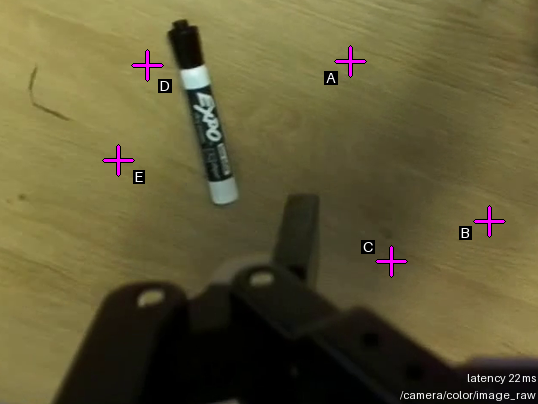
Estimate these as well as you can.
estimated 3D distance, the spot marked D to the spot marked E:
7.2 centimetres
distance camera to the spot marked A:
39.1 centimetres
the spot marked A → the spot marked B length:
15.2 centimetres
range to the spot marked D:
41.0 centimetres
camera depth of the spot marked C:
45.4 centimetres
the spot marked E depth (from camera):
44.4 centimetres
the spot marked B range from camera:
43.1 centimetres
